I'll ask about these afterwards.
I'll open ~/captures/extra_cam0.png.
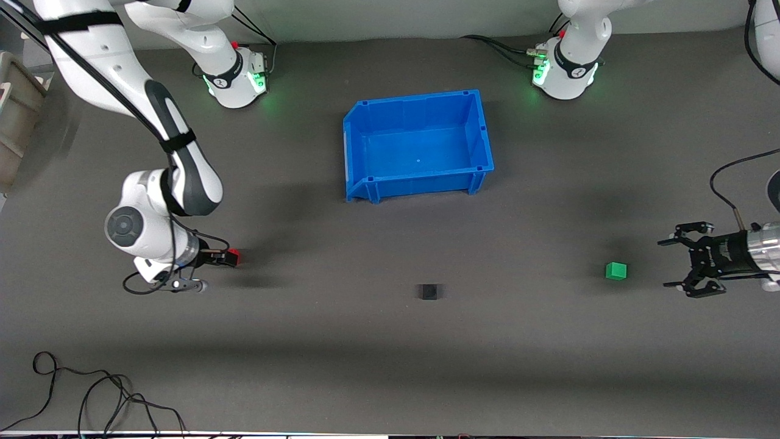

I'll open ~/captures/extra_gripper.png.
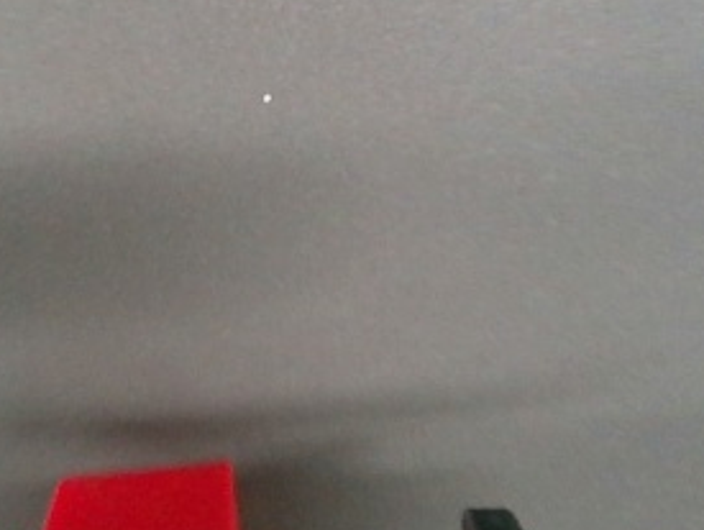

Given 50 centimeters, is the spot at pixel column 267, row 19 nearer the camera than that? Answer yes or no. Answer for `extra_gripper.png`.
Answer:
yes
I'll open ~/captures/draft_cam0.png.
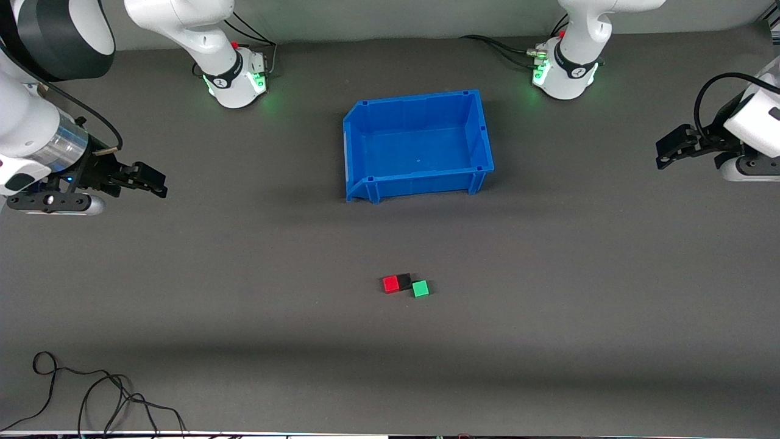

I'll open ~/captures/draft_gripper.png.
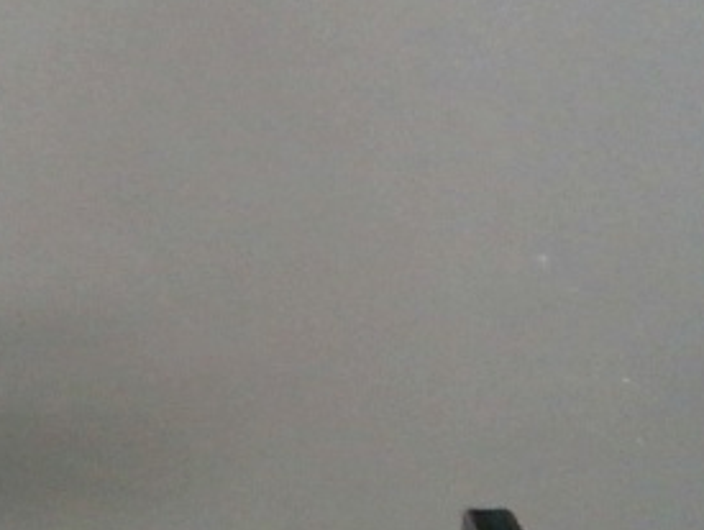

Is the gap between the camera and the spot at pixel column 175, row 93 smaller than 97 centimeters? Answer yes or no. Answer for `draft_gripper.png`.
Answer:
yes
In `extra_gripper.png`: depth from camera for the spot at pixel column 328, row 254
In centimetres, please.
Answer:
19.7
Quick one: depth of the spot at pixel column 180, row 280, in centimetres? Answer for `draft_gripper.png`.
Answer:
54.4
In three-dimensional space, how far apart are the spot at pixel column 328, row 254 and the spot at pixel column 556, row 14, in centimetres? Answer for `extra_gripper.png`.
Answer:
6.3
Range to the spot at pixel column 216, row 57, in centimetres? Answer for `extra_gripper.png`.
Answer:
18.3
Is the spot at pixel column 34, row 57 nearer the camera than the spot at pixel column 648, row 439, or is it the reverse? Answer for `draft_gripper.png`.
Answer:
spot at pixel column 34, row 57
